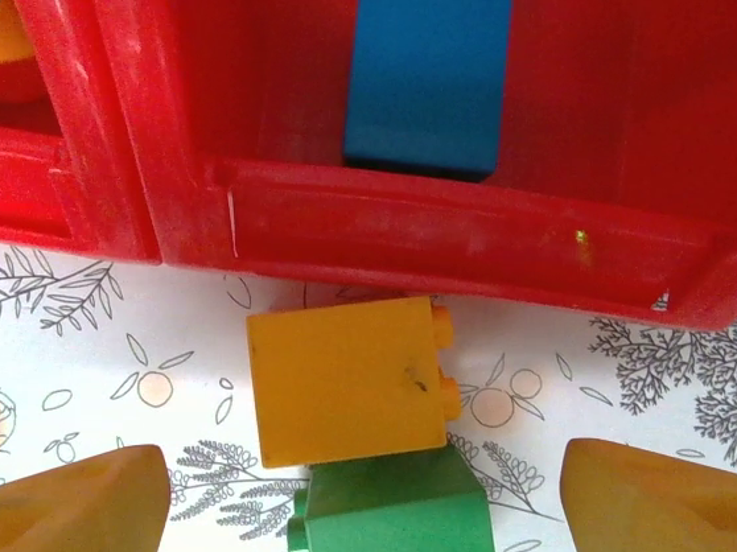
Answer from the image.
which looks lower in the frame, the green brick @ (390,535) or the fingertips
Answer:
the green brick @ (390,535)
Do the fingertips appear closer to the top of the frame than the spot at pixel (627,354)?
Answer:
no
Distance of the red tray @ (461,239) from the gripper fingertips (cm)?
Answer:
roughly 4.6 cm
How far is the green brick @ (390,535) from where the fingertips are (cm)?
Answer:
roughly 2.3 cm
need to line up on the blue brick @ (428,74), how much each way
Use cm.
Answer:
right: 1.3 cm, up: 6.4 cm
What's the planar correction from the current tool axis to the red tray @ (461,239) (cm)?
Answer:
right: 1.8 cm, up: 3.6 cm
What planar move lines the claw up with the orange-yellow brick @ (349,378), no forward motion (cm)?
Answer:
left: 0.3 cm, up: 0.7 cm
